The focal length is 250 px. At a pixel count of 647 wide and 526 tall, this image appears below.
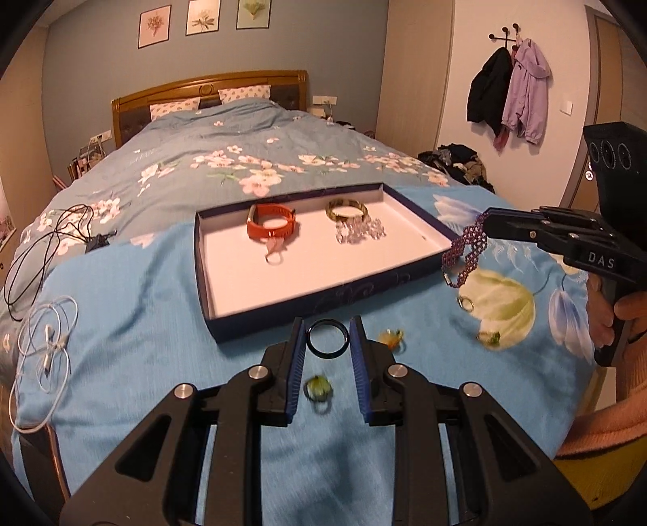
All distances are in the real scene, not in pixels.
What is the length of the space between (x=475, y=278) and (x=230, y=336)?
0.278m

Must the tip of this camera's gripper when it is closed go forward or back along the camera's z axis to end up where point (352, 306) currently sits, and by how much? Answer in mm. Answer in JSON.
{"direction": "forward", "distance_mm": 97}

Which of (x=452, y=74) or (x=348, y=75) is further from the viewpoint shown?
(x=348, y=75)

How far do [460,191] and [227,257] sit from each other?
50.8cm

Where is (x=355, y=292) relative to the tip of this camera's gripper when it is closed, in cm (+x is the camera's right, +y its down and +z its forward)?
(2.6, -0.6, 9.2)

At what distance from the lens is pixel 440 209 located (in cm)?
40.5

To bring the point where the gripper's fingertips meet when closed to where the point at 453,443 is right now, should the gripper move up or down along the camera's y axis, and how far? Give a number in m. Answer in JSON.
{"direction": "down", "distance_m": 0.022}

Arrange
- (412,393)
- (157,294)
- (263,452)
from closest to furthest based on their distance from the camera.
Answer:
(412,393)
(263,452)
(157,294)

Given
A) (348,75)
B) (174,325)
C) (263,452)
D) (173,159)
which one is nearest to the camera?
(263,452)

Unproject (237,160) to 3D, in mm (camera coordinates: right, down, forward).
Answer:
(-289, -330, 733)

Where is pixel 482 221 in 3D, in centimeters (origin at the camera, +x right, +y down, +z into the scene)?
(11.4, -2.9, 15.5)

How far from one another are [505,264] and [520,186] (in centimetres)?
146.7

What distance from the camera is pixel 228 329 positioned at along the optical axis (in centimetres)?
17.8

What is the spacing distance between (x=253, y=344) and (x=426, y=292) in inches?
7.03

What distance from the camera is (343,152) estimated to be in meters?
0.974

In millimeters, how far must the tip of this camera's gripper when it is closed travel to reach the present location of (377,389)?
60

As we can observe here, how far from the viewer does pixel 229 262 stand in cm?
26.1

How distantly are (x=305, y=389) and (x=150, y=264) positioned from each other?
22.2 centimetres

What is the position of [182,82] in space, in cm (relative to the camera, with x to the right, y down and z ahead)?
(-118.8, -147.7, 140.8)

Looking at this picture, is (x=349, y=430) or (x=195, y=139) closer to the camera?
(x=349, y=430)

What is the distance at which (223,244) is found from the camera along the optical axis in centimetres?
28.5

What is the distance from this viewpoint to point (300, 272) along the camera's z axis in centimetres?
25.8

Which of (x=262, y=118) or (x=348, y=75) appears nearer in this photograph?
(x=262, y=118)

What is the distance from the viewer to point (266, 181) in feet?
1.873

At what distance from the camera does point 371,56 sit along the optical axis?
1.878 metres

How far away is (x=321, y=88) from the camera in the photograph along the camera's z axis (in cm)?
199.1

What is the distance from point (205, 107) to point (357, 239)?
2.037 metres
